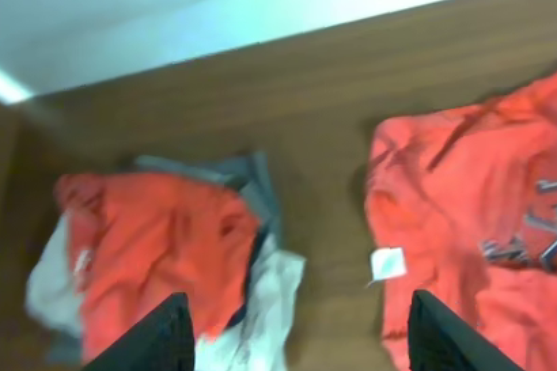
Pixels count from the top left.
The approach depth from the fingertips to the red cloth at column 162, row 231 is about 33.8 cm.
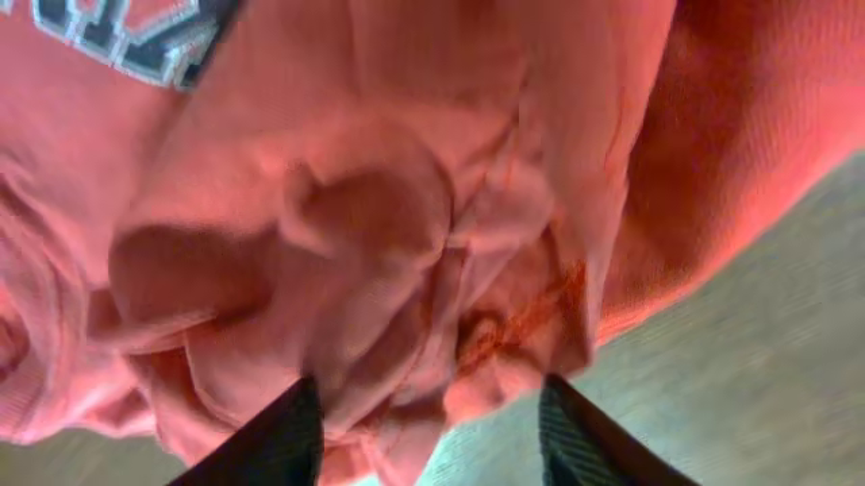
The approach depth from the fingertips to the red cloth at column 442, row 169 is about 1.4 cm.
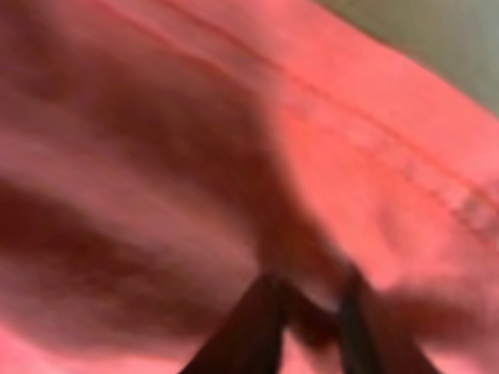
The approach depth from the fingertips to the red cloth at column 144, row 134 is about 0.5 cm.
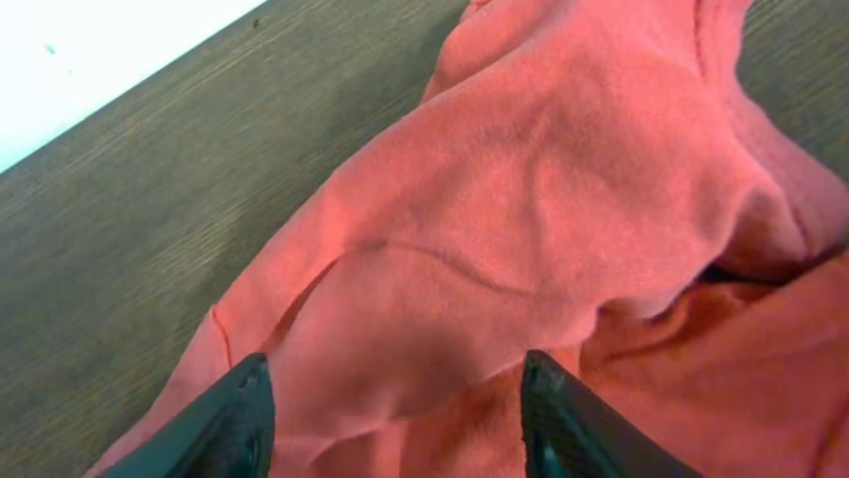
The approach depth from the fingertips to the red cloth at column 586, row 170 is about 3.7 cm.
